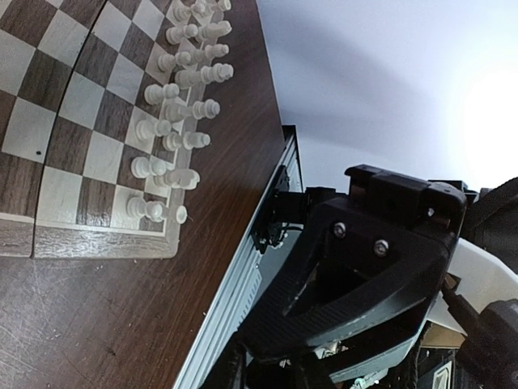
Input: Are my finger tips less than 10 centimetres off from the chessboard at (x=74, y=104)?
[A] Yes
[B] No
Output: [B] No
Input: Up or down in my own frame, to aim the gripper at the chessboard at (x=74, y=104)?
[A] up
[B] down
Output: [A] up
